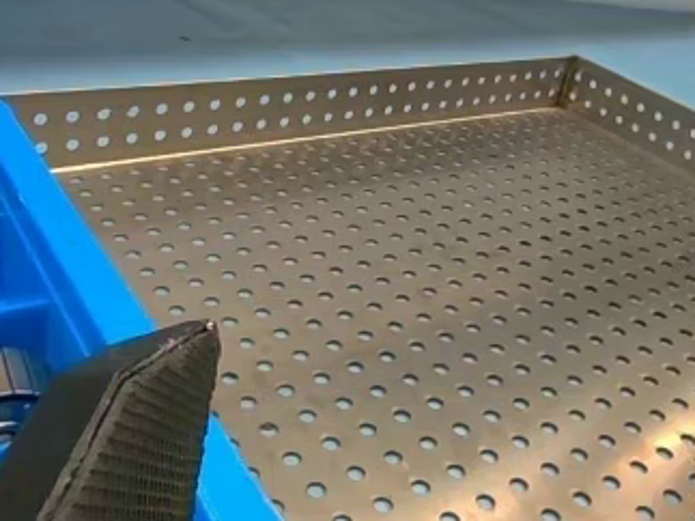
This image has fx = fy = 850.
> I want to know how far pixel 418,151 is from the camera.
(1) 768 millimetres
(2) 1840 millimetres
(3) 496 millimetres
(4) 1189 millimetres
3
> I want to know how far pixel 424,78 is from the camera.
(1) 525 millimetres
(2) 262 millimetres
(3) 1052 millimetres
(4) 2106 millimetres
1
> I want to know how far pixel 76,113 is from the camera.
(1) 709 millimetres
(2) 410 millimetres
2
> I want to know how far pixel 112,250 is from the camera.
(1) 191 millimetres
(2) 360 millimetres
2
> I want to know how far pixel 530,156 is from the camera.
(1) 514 millimetres
(2) 801 millimetres
(3) 330 millimetres
(4) 212 millimetres
1
> I want to know how far pixel 560,156 is from the camera.
(1) 521 millimetres
(2) 993 millimetres
(3) 274 millimetres
1
